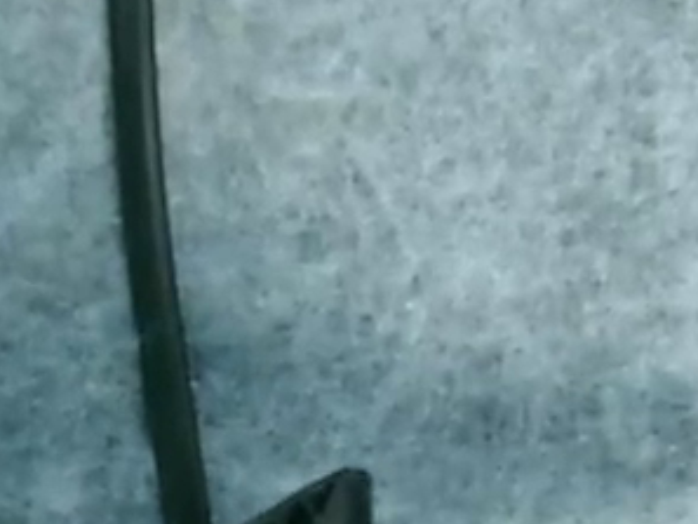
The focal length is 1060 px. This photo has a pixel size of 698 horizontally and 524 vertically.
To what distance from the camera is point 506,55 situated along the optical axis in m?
0.131

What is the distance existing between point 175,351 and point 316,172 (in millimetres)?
27

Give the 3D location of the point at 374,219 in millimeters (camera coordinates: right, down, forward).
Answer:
(3, -5, 131)

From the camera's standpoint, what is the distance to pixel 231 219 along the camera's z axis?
132 mm

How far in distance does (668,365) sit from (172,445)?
0.062 metres

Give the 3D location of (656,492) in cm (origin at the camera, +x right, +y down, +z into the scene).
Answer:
(3.9, 2.9, 13.0)

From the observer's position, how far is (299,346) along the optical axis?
0.131m

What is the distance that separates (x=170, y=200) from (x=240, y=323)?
0.056 feet

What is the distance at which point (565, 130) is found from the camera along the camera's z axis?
131 mm

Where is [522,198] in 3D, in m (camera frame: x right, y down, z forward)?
(0.022, -0.008, 0.131)

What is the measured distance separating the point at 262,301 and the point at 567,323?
38 millimetres

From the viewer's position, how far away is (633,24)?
13.1 cm

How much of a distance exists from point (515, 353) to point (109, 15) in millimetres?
63

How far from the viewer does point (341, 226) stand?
5.17 inches

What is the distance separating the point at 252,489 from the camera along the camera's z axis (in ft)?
0.430

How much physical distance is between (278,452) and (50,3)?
0.198 ft

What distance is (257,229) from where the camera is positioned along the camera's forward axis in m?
0.132

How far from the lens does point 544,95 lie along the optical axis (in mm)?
131
